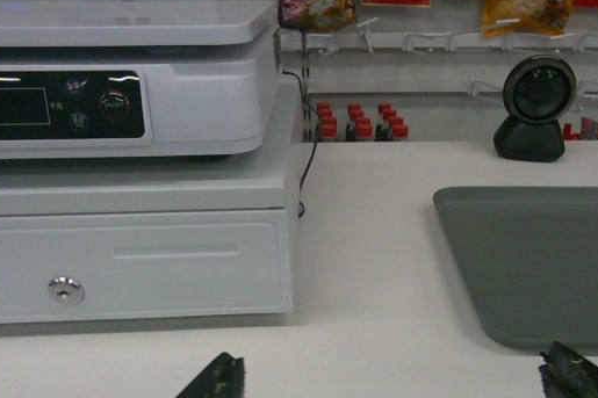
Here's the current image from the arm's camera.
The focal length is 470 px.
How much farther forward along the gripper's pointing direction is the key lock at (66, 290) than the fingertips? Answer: Roughly 18.6 centimeters.
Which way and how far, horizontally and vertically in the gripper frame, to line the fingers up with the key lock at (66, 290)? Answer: Move 19.4 centimeters to the left and 10.8 centimeters down.
